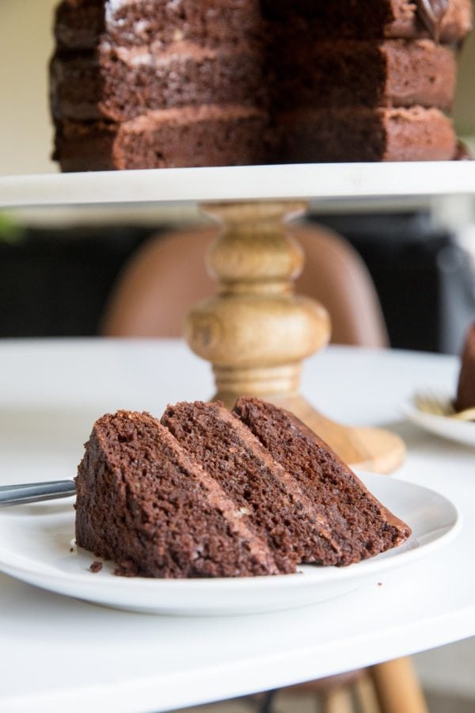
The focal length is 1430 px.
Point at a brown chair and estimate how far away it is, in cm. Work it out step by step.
Location: (189, 282)
Edges: (115, 287), (372, 287)
Apparent span = 372 − 115 = 257 px
True span ≈ 39.0 cm
Distance = focal length × true span ÷ apparent span = 1430 × 39.0 ÷ 257 = 217.0 cm
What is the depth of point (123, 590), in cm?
80.8
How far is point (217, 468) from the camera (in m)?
0.911
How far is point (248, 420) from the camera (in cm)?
96.2
